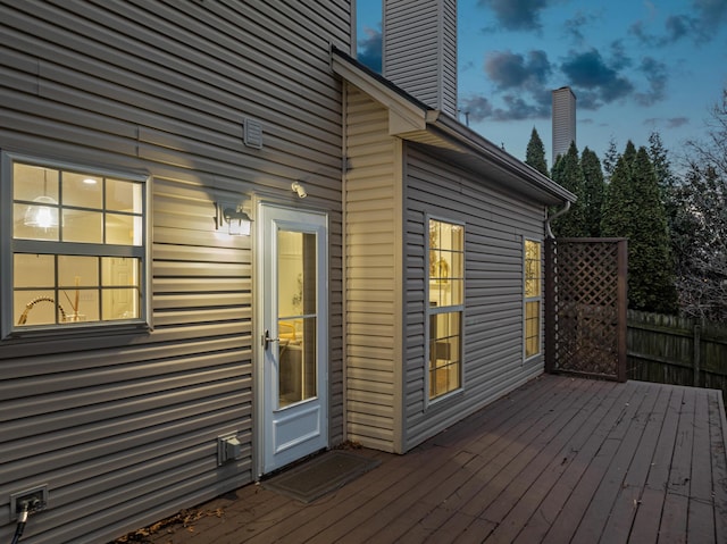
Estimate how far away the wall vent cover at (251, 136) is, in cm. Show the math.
Opposite edges: (252, 120), (252, 148)
Real span ≈ 19.7 cm
Span in pixels = 148 - 120 = 28 px
Focal length ≈ 480 px
Distance from the camera = focal length * real span / span in pixels = 480 * 19.7 / 28 = 337.7 cm
